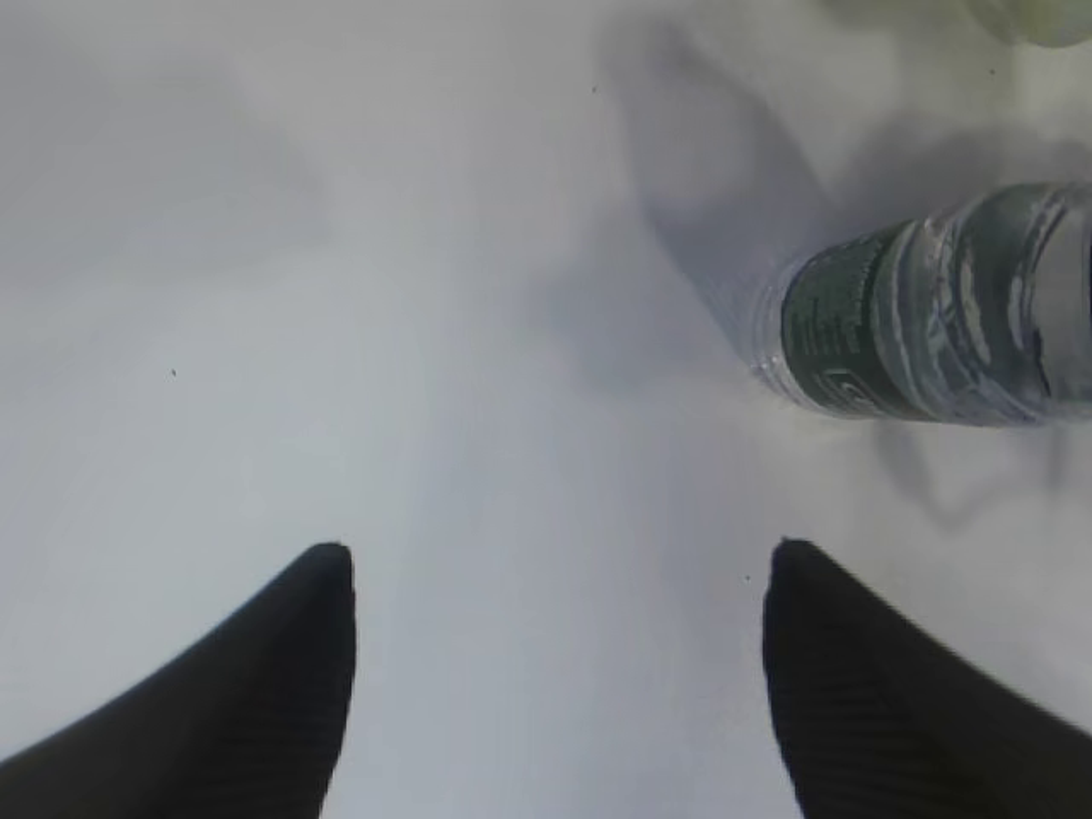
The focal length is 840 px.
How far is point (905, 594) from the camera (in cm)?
30.1
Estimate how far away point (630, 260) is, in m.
0.285
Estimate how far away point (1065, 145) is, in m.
0.312
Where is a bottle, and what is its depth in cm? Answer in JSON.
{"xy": [952, 314], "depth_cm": 19.0}
